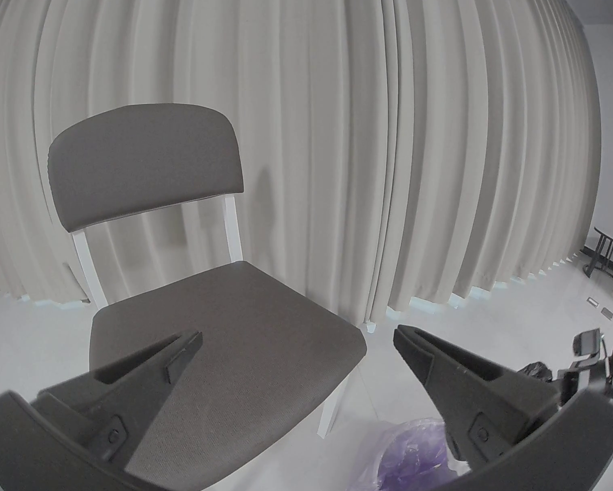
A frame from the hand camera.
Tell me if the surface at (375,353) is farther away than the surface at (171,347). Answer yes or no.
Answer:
yes
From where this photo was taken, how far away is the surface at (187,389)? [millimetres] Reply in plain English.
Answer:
The camera is 197 mm from the surface at (187,389).
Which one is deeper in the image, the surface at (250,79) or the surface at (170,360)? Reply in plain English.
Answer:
The surface at (250,79) is the more distant one.
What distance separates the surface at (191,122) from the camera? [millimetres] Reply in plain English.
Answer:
The camera is 342 mm from the surface at (191,122).
